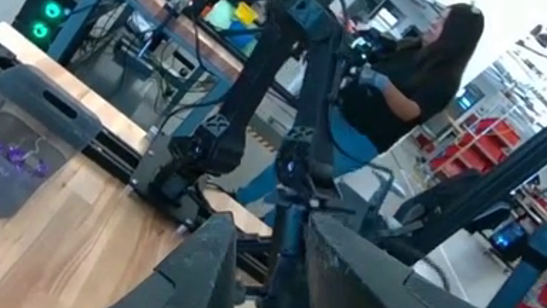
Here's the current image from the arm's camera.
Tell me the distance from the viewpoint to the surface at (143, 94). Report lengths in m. 2.715 meters.
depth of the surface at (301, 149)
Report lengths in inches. 23.4 inches.
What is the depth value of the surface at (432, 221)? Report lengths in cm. 75.5 centimeters.
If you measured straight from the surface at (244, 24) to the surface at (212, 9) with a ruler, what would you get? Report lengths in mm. 199 millimeters.
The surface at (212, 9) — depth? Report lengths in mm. 1991 millimeters.
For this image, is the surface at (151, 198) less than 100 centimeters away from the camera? Yes.
